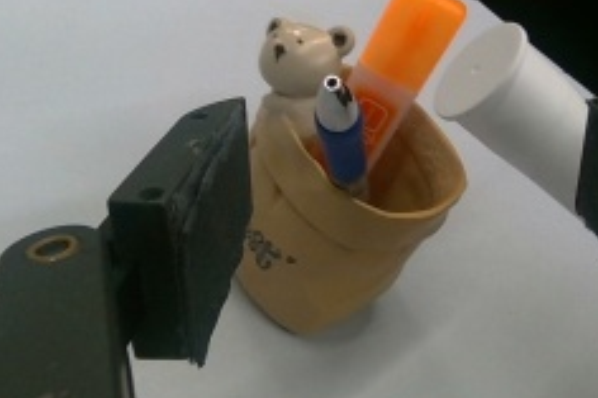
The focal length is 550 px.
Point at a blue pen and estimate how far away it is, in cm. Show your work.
Pixel: (338, 117)
Edge pixels: (319, 138), (360, 134)
Size in the image = sqrt((360 - 319)^2 + (138 - 134)^2) = 41 px
Real size: about 1.0 cm
Distance = focal length * real size / size in the image = 550 * 1.0 / 41 = 13.4 cm
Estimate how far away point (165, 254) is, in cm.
7.0
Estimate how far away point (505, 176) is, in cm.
35.4
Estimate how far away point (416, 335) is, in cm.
23.6
